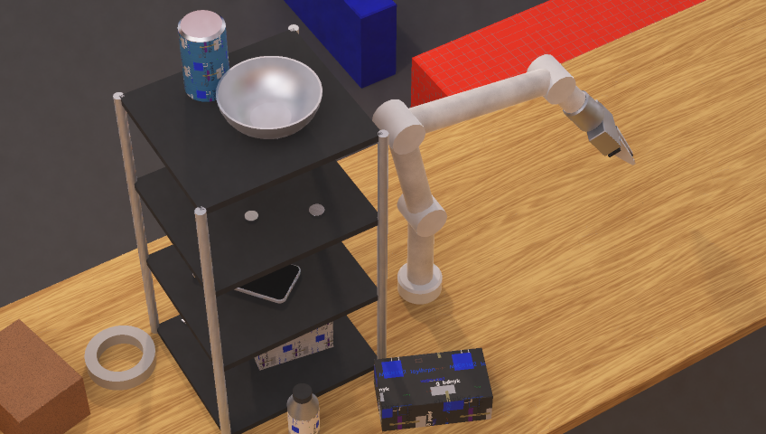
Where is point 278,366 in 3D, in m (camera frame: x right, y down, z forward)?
(-0.170, 0.244, 2.679)

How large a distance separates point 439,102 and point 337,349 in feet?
1.51

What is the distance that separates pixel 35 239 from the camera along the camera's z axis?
3954 mm

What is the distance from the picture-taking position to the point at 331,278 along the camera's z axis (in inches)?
101.46

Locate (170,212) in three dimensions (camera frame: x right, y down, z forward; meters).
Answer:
(-0.315, -0.006, 2.431)

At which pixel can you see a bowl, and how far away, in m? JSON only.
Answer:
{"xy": [269, 96], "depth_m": 2.337}

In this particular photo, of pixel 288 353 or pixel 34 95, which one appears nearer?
pixel 288 353

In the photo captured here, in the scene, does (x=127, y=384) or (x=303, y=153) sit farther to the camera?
(x=127, y=384)

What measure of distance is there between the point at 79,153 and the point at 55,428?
1.67 metres

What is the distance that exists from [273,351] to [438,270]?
329mm

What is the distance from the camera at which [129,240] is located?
12.965 feet

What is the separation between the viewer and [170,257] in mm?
2605

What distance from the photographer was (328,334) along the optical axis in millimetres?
2676

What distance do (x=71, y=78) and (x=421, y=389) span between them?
6.753 feet

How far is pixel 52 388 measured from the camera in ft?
8.33

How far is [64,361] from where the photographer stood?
8.450ft

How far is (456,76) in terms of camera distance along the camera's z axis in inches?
139.83

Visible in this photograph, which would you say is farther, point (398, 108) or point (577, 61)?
point (577, 61)
